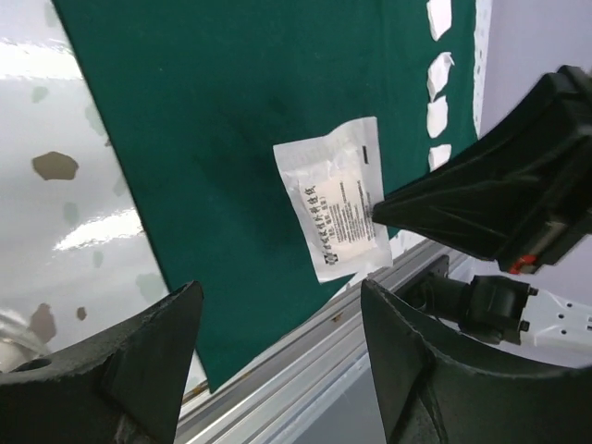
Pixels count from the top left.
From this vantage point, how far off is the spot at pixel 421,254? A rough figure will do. 0.56 m
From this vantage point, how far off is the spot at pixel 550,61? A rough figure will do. 0.63 m
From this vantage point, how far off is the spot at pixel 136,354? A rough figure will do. 0.09 m
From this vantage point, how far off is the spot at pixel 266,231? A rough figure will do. 0.29 m
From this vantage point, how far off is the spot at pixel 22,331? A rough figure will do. 0.17 m
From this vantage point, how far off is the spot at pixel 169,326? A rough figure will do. 0.11 m
